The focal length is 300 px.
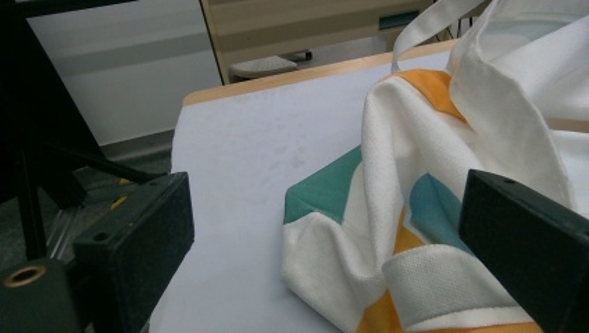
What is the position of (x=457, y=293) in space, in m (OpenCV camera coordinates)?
(0.056, 0.043, 0.101)

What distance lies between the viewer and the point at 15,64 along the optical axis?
954 millimetres

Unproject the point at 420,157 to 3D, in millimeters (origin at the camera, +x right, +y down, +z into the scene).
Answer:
(75, -5, 177)

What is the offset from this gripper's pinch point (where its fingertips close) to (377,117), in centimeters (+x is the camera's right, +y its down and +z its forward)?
(3.8, -3.5, 6.4)

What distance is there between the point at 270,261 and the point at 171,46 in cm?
130.7

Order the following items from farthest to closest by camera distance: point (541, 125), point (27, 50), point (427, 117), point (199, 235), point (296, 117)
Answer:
point (27, 50) > point (296, 117) > point (199, 235) > point (427, 117) > point (541, 125)

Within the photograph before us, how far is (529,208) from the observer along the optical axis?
0.231 feet

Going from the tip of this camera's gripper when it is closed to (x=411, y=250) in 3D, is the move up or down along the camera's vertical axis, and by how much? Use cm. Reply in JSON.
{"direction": "down", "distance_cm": 2.4}

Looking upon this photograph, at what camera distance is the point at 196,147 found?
32.2cm

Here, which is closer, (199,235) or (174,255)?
(174,255)

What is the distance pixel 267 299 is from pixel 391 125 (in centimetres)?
12.7

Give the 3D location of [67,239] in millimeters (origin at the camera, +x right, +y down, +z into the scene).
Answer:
(-812, 265, 1070)

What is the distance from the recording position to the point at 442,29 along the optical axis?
276 millimetres

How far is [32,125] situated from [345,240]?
1269 mm

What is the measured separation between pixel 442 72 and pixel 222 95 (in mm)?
332

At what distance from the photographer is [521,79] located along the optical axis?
22.1 cm

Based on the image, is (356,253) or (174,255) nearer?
(174,255)

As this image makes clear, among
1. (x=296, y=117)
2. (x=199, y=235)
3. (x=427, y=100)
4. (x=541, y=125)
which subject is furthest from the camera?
(x=296, y=117)

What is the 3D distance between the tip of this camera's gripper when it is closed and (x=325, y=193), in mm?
99

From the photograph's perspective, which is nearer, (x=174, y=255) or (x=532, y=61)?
(x=174, y=255)

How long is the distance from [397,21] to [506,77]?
4.848 feet

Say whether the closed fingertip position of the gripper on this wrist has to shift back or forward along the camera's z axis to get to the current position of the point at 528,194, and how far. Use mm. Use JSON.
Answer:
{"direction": "back", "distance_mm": 36}

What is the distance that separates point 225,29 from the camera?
129.0 cm

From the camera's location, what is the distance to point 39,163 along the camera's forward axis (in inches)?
42.04

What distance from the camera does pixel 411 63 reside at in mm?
439

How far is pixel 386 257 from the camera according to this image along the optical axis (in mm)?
135

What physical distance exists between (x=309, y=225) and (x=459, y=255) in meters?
0.091
